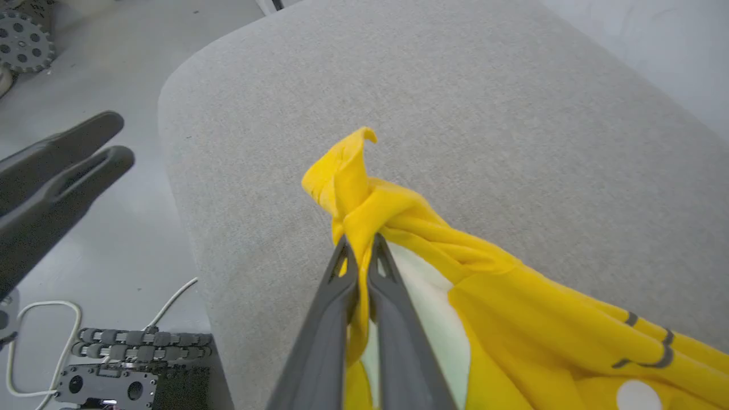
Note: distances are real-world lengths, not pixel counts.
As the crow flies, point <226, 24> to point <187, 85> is 981 mm.
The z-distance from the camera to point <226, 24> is 1097 mm.
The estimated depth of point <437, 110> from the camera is 257 mm.
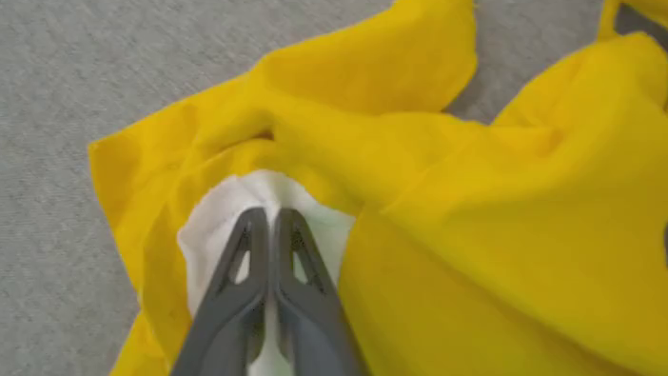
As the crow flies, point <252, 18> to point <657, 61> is 102 mm.
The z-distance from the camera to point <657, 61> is 112 mm.
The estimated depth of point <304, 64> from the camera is 105 mm.
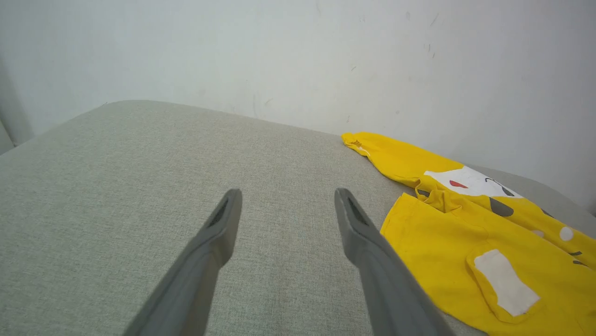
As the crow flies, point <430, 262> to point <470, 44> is 561 mm.
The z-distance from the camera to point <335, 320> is 181 mm.
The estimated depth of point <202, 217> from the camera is 228 mm.
